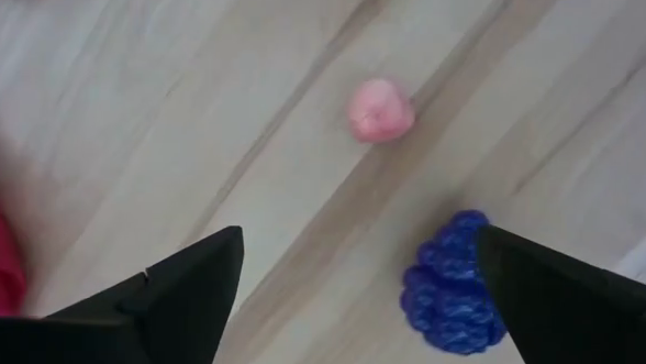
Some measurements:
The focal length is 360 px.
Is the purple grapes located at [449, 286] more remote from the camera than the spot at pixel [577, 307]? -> Yes
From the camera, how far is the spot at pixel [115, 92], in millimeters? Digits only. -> 177
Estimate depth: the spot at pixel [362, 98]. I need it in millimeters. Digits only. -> 150
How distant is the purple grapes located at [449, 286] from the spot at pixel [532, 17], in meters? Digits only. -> 0.127
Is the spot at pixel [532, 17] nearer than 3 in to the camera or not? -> No
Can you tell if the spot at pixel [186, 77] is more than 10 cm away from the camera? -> Yes
